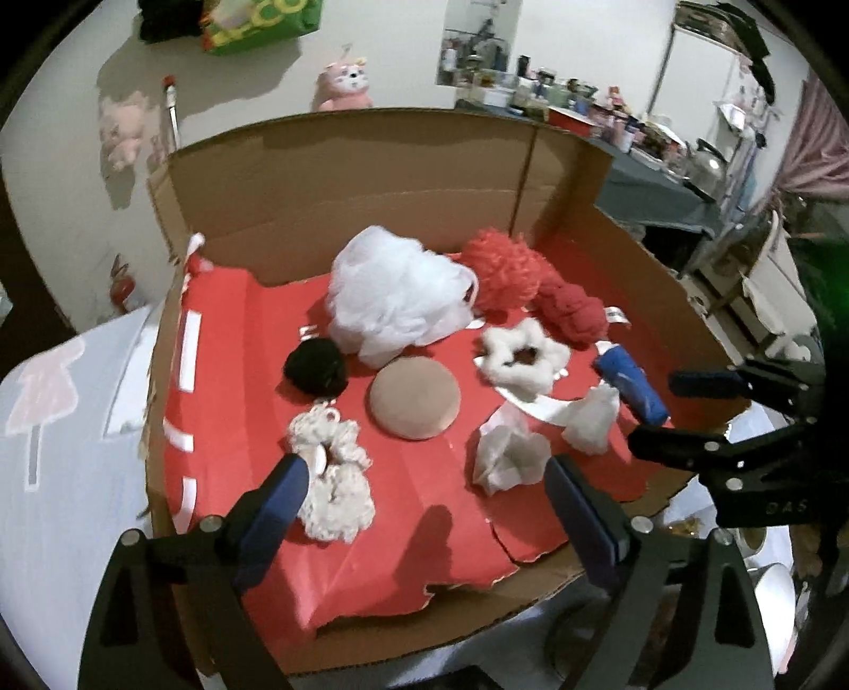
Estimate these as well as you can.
To correct an aim that landed on the black pompom at x=313, y=367 when the white toy at x=537, y=377 was the target, which way in the image should it move, right or left?
right
Does the part of the blue cloth at x=614, y=365 lie within pixel columns width / 2 to width?
yes
If the blue cloth at x=614, y=365 were knocked straight sideways toward the closer of the photo's left and right edges, which edge would it head for, left or right?
right
Would nudging the black pompom at x=313, y=367 leftward in the camera's view give it more room from the red plush at x=505, y=267?
yes
